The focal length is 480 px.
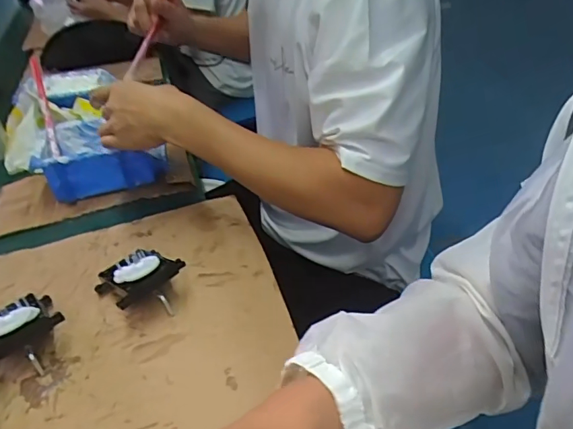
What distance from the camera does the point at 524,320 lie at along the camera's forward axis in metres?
0.335

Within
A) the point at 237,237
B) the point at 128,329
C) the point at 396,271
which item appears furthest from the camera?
the point at 396,271

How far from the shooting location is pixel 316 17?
1.626 feet

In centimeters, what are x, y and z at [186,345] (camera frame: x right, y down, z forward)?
(-10.4, 13.7, 50.9)

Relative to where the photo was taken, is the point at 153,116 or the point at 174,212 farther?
the point at 174,212

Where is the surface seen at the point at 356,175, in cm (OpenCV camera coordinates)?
(7.4, -4.1, 50.1)

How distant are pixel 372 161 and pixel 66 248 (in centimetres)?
44.3

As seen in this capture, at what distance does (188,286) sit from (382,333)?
12.81 inches

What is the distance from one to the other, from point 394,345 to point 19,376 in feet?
1.338

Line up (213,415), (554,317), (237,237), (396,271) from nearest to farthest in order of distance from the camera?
(554,317)
(213,415)
(237,237)
(396,271)

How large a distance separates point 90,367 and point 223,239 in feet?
0.722

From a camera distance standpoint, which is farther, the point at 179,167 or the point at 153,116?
the point at 179,167

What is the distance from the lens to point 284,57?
59.7 centimetres

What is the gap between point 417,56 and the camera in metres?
0.494

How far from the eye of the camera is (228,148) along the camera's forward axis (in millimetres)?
553

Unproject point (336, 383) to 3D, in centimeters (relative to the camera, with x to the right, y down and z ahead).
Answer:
(3.0, 10.0, 28.3)

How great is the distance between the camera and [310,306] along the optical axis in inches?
33.55

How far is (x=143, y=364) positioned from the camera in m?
0.497

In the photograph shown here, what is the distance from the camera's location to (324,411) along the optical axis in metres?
0.267

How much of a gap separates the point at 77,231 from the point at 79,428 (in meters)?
0.337

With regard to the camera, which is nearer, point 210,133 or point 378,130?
point 378,130

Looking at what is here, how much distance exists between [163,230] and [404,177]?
33.9 cm

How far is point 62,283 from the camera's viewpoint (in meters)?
0.615
